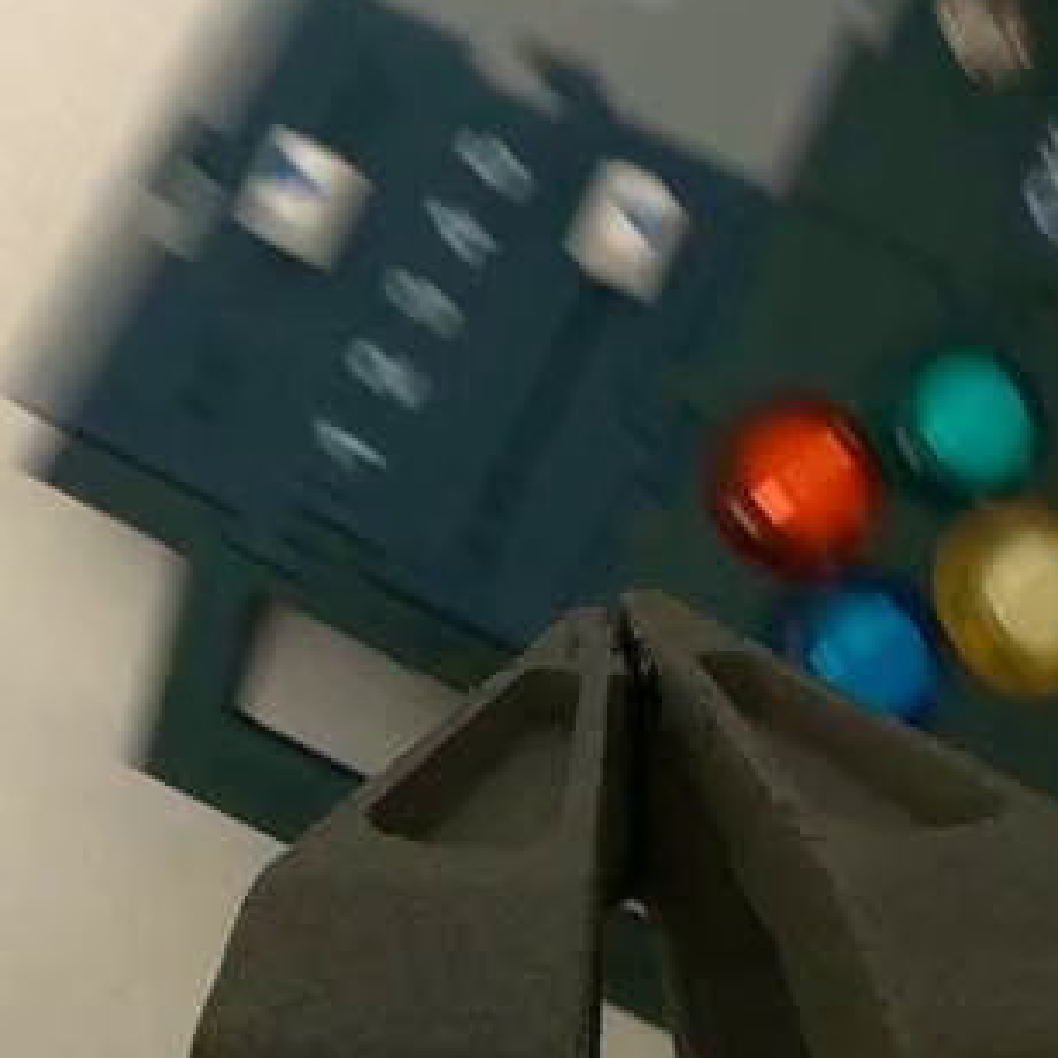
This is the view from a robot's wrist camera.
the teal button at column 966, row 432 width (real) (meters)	0.024
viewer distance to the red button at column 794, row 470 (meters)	0.267
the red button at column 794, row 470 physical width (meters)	0.029
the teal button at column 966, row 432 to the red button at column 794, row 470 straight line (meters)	0.033
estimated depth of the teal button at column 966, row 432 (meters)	0.271
